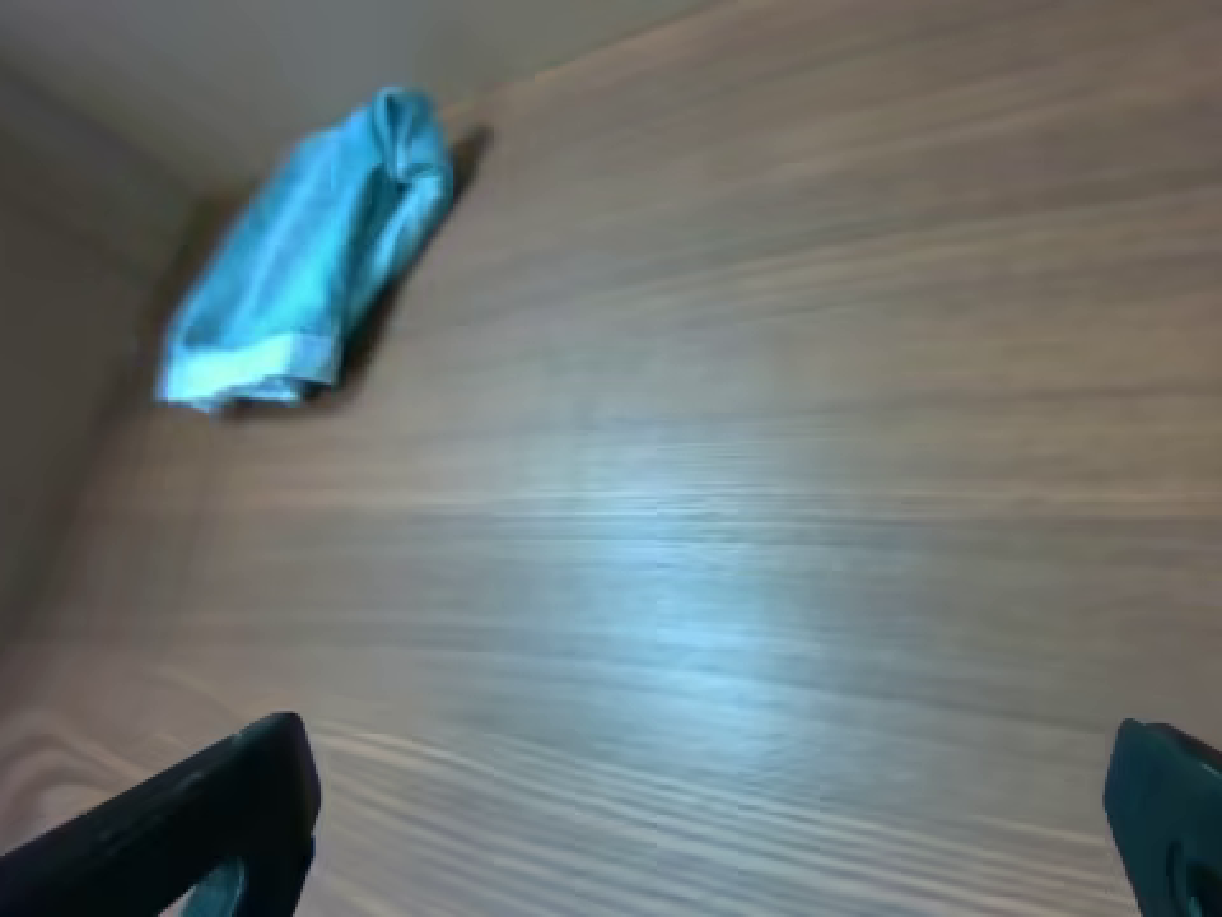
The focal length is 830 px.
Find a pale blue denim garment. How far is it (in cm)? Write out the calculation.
Pixel: (339, 220)
Edges: (214, 409), (423, 95)
Size in pixels = sqrt((423 - 214)^2 + (409 - 95)^2) = 377 px
Real size ≈ 29.7 cm
Distance = focal length * real size / size in pixels = 830 * 29.7 / 377 = 65.4 cm
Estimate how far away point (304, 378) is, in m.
0.603
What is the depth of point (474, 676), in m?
0.451
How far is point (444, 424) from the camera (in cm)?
55.0
